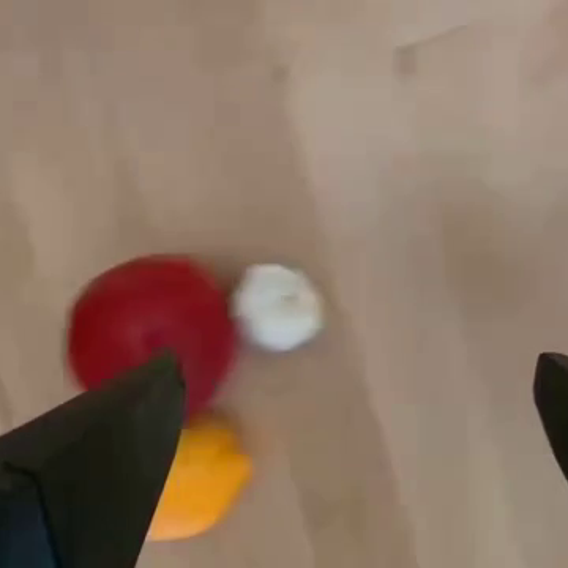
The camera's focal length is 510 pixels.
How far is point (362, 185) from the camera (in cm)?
21.2
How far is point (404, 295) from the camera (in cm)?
21.6
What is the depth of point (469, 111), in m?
0.200
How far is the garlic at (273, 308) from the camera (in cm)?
20.5
